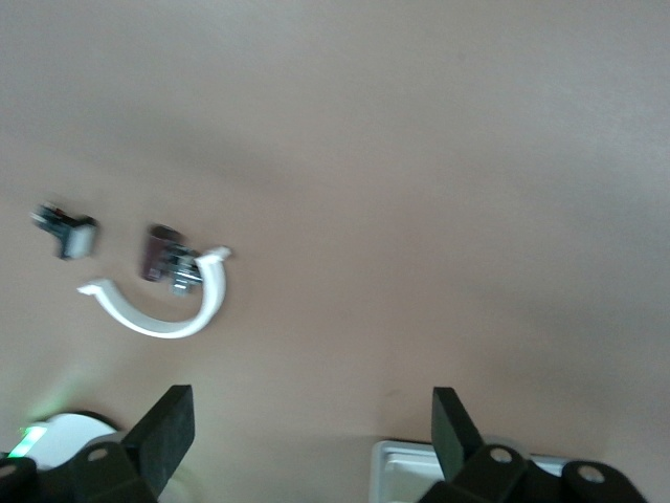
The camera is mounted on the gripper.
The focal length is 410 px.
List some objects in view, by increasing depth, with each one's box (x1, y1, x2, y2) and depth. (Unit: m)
- white curved plastic part: [77, 247, 231, 338], 0.451 m
- small black connector: [31, 203, 98, 260], 0.462 m

